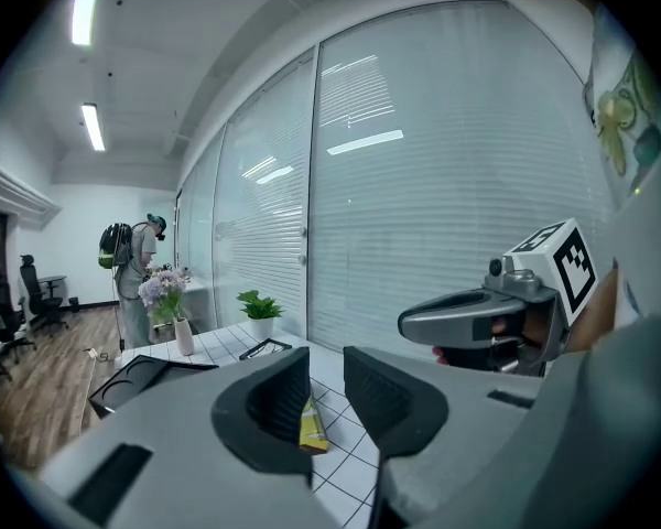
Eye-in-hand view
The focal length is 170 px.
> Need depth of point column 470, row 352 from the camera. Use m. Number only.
0.112
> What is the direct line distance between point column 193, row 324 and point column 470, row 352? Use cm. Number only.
299.3
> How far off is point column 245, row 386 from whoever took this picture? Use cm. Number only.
5.9
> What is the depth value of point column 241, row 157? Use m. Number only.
0.946
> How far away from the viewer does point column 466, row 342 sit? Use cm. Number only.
10.3
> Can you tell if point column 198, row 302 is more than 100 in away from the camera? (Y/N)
N.
